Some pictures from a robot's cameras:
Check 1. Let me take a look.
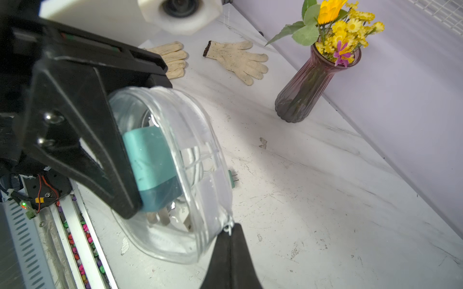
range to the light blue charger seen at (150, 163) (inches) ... 3.5
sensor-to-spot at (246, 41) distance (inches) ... 23.4
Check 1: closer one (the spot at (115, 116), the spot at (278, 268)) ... spot at (115, 116)
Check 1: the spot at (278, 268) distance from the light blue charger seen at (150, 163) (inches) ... 15.7
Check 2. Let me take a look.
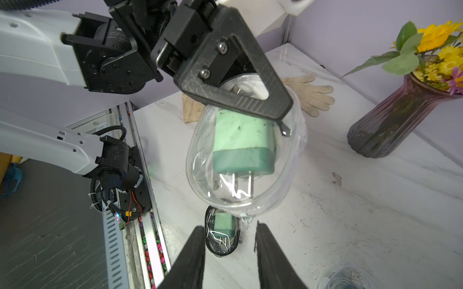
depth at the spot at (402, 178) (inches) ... 15.7
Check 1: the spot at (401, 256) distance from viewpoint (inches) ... 15.5
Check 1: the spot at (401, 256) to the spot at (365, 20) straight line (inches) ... 19.8
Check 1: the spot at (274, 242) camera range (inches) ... 14.8
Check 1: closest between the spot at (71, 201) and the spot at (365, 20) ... spot at (365, 20)
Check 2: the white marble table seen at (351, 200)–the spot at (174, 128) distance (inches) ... 20.6
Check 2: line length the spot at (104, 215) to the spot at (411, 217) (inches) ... 28.4
